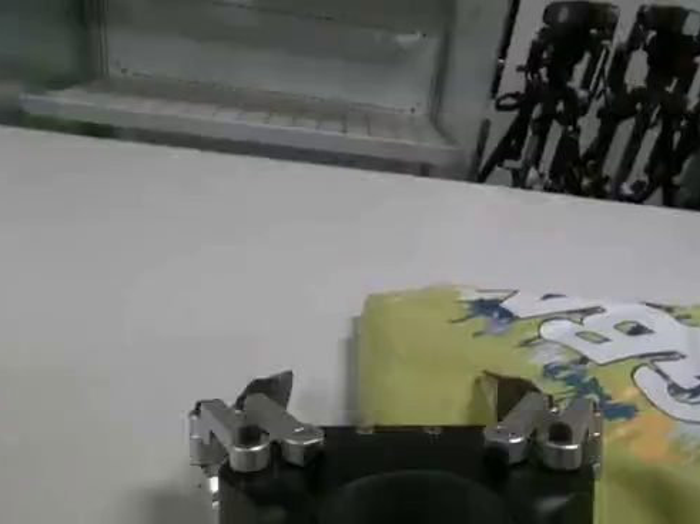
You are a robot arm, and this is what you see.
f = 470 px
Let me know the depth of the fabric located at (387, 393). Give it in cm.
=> 22.8cm
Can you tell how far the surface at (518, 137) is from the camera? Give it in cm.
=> 121.2cm
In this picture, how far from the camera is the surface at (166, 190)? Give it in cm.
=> 45.1cm
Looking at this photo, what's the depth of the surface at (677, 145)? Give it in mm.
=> 1332mm
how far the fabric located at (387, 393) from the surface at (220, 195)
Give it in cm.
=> 29.9cm
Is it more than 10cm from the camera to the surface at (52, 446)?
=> Yes
